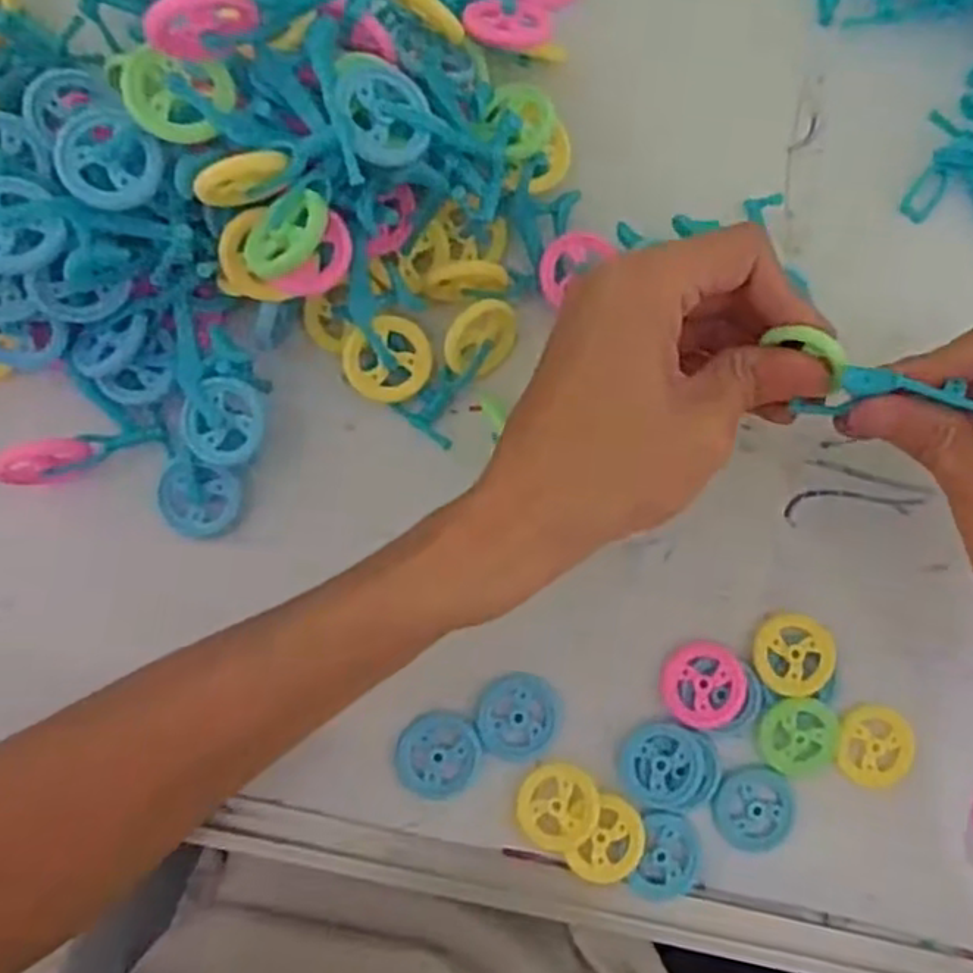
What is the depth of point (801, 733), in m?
0.32
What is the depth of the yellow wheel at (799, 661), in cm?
32.8
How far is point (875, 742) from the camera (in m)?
0.33
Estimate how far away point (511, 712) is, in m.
0.32
